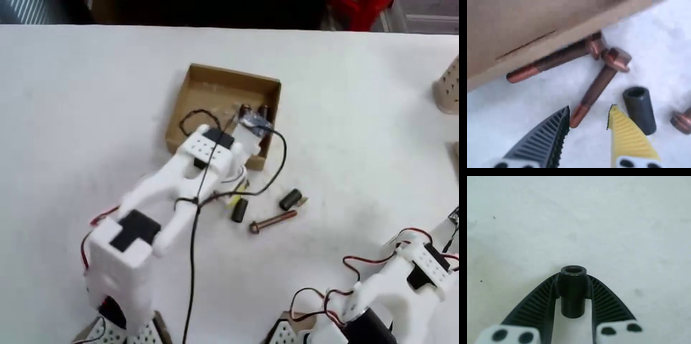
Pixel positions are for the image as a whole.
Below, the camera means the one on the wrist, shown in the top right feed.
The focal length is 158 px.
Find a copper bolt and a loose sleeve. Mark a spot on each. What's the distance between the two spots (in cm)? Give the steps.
Copper bolt: at (598, 85), depth ≈ 12.1 cm
Loose sleeve: at (639, 109), depth ≈ 12.2 cm
Gap across the image ≈ 3.7 cm
Depth gap = 12.2 − 12.1 = 0.1 cm
Straight-line distance = √(gap across the image² + depth gap²) = √(3.7² + 0.1²) = 3.7 cm
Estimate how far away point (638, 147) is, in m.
0.09
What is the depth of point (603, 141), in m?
0.15
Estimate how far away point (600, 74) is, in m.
0.12
